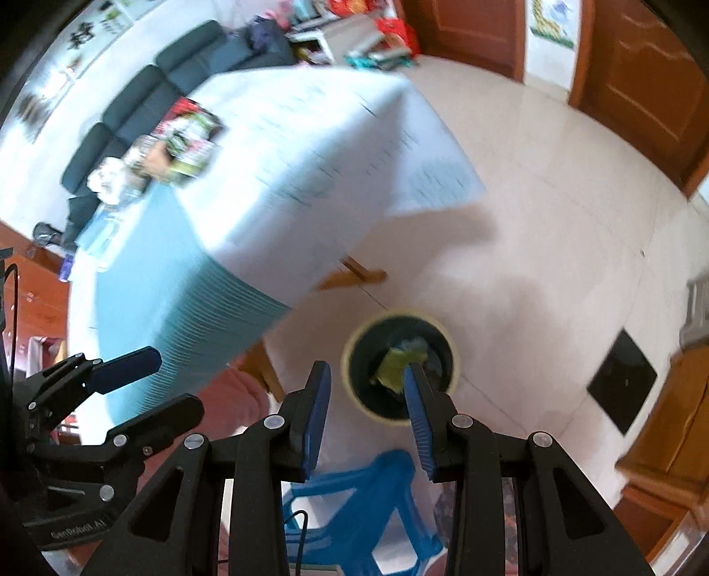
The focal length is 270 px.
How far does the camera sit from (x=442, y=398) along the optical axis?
9.2cm

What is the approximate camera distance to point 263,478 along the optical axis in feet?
0.180

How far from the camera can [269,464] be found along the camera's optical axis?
0.060m

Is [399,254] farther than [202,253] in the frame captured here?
Yes

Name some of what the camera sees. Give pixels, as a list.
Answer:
- bin [401,368]

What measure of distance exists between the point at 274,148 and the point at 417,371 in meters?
0.219

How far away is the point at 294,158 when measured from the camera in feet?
0.636

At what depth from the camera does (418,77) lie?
3.919 ft

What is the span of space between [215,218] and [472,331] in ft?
2.387

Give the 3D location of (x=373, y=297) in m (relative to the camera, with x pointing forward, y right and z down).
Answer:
(0.889, 0.025, -0.017)

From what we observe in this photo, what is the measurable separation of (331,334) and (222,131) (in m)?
0.720

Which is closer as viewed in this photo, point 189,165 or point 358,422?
point 189,165

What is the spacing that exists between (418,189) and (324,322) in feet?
2.235

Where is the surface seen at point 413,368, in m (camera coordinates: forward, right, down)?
(0.110, 0.020, 0.027)

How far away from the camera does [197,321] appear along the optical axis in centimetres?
21.1

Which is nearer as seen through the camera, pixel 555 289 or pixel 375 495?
pixel 375 495

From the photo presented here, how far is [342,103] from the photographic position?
0.203 meters

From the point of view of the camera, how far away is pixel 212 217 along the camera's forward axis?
19.9 centimetres
